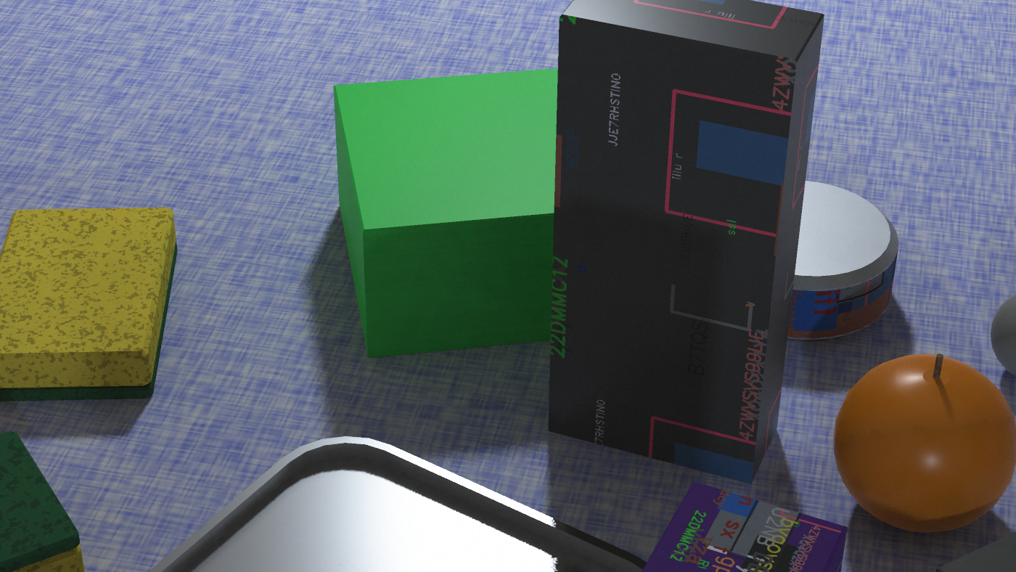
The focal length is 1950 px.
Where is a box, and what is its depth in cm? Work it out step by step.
Position in the image: (678, 223)
Endpoints: (554, 219), (797, 247)
Apparent span = √((797 − 554)² + (247 − 219)²) = 245 px
Physical span ≈ 9.2 cm
Depth = focal length × physical span / apparent span = 1950 × 9.2 / 245 = 73.2 cm
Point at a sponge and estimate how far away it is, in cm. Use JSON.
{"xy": [84, 302], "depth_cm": 83.1}
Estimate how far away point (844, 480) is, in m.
0.746
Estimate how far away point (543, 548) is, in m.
0.740
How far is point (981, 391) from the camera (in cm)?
72.8
